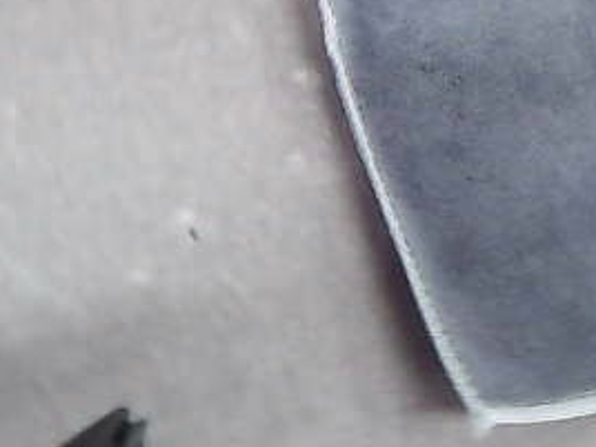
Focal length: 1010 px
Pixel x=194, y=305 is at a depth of twelve inches.
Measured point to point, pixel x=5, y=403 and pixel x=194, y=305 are two inches apart.
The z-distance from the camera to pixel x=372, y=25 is fourteen inches.
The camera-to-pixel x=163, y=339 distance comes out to twelve inches.
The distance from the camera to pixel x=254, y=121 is thirteen inches.
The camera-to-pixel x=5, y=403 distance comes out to eleven inches.
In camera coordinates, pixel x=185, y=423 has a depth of eleven inches.
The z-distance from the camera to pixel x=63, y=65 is thirteen inches.
